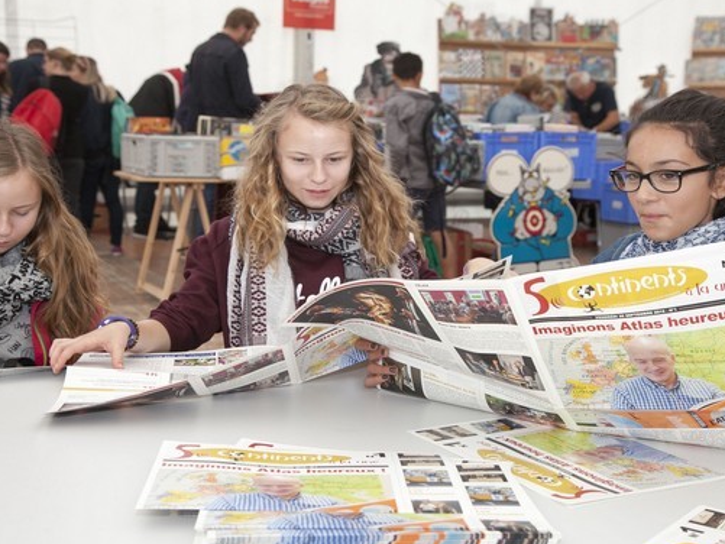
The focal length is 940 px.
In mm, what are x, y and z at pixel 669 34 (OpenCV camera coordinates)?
(3435, -2666, 10367)

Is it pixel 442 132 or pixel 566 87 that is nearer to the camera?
pixel 442 132

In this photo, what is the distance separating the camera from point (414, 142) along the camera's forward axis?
16.7 ft

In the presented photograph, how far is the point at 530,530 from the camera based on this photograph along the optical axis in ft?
2.59

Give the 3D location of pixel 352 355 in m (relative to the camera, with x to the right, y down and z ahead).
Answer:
(-0.01, 0.12, 1.38)

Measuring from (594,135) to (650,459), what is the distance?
4.91 metres

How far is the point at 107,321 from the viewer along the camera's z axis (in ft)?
4.48

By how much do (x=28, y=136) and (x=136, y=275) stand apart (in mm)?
4086

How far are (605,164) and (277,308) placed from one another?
4.62 meters

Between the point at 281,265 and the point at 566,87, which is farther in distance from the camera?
the point at 566,87

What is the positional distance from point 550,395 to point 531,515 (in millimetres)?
277

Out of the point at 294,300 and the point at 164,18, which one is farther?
the point at 164,18

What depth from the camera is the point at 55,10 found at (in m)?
8.20

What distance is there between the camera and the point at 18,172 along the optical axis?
5.42 ft

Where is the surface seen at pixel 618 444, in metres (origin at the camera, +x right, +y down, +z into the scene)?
(0.30, 0.20, 1.08)

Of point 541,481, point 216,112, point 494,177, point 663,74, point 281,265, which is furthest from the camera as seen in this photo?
point 663,74

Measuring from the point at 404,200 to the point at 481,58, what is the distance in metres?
8.06

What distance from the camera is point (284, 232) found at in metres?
1.66

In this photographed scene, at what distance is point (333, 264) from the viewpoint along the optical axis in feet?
5.79

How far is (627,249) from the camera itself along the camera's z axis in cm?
152

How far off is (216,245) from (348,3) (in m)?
7.92

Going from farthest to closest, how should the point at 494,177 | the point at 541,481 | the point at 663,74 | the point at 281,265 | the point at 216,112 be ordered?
the point at 663,74 > the point at 216,112 > the point at 494,177 > the point at 281,265 > the point at 541,481

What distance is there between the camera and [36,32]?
8.17 meters
